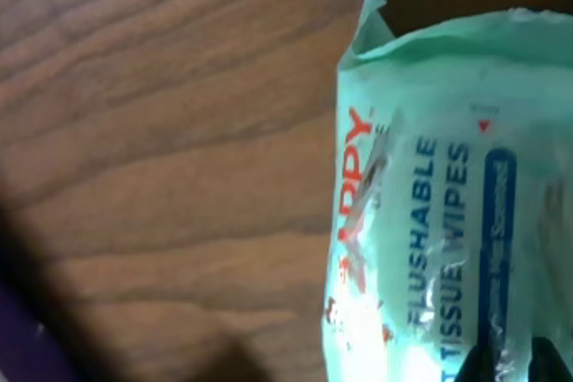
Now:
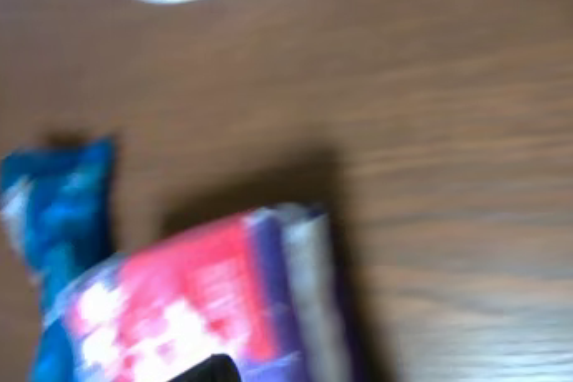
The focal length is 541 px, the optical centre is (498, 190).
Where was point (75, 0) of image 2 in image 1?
out of view
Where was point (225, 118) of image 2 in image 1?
out of view
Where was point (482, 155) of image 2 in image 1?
[132, 20]
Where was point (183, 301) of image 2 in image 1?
out of view
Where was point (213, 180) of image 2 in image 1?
out of view
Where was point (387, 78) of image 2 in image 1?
out of view
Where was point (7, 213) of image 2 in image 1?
out of view
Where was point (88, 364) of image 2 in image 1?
out of view
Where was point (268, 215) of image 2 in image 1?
out of view
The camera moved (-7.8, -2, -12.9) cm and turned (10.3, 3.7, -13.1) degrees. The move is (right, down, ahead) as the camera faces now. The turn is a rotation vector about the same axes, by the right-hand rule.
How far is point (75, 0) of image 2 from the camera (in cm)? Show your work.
In image 1: out of view, so can't triangulate
Estimated depth ~ 31.0 cm
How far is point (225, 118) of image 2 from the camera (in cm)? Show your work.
In image 1: out of view, so can't triangulate
Estimated depth ~ 29.0 cm
